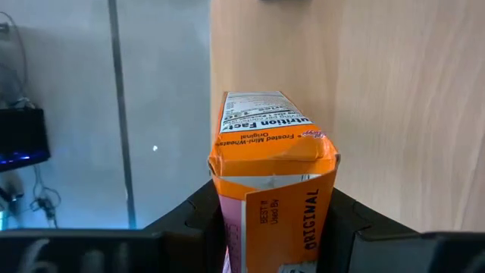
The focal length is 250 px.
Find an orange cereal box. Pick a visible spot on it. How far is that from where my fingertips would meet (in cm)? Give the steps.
Where the fingertips would meet: at (266, 181), depth ≈ 11.0 cm
Orange cereal box: at (273, 158), depth ≈ 6.1 cm
Ahead = object depth - fingertip depth = 6.1 - 11.0 = -4.9 cm
Right of the fingertips ≈ -0.3 cm
Down from the fingertips ≈ -1.4 cm
Total distance = sqrt(ahead^2 + right^2 + down^2) = sqrt((-4.9)^2 + (-0.3)^2 + (-1.4)^2) = 5.1 cm
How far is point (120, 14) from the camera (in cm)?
156.2
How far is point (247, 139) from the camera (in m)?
0.069
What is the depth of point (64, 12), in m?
1.769
